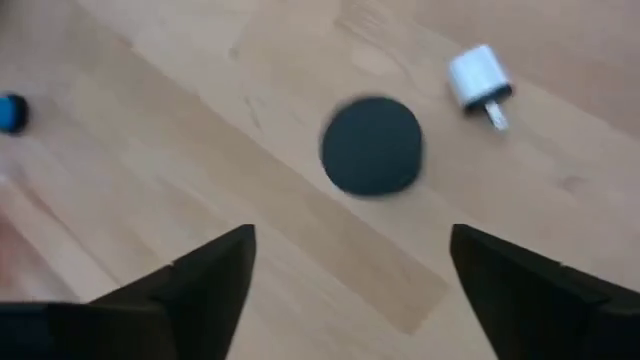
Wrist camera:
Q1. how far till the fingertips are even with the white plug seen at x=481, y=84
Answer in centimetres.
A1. 10.3 centimetres.

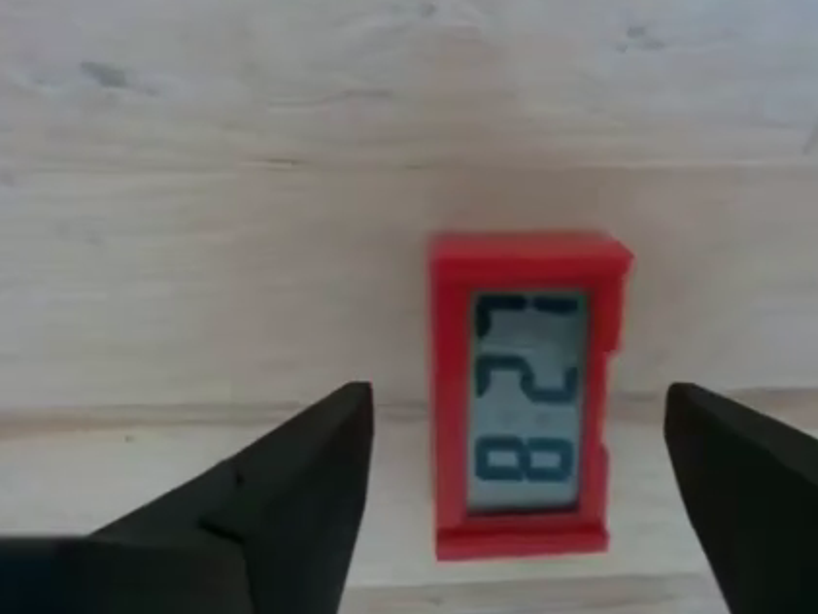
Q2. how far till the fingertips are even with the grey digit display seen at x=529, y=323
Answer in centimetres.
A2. 0.6 centimetres.

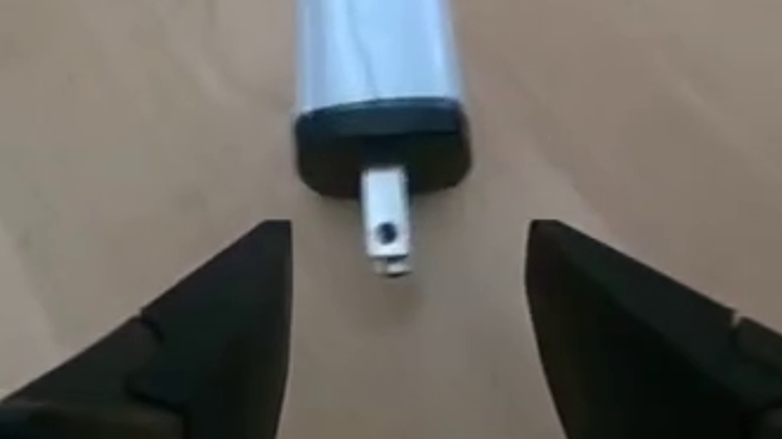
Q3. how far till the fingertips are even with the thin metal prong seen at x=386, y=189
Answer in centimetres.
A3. 1.6 centimetres.

